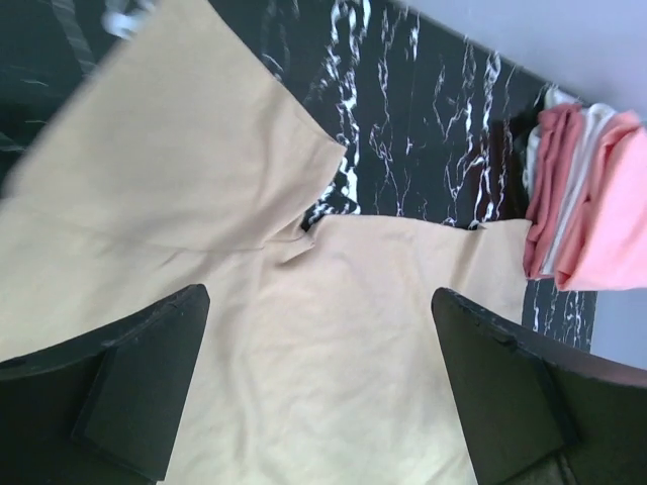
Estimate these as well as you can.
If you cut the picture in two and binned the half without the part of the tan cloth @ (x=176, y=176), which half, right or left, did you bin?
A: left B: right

B

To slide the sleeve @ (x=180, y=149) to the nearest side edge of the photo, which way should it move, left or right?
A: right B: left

B

